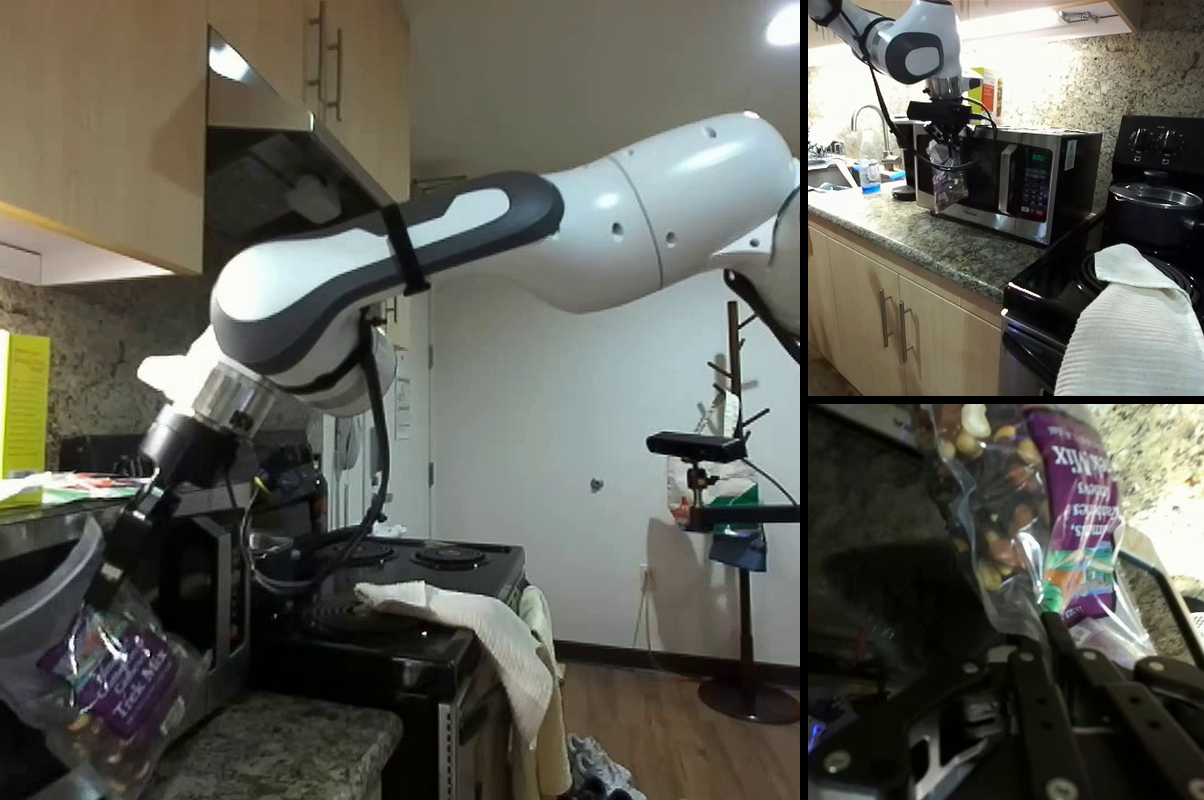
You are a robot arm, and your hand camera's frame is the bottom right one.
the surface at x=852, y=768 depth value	3.2 inches
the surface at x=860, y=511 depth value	13.2 inches
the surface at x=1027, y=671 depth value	4.7 inches
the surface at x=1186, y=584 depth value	19.5 inches
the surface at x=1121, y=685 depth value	4.3 inches
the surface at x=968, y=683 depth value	4.6 inches
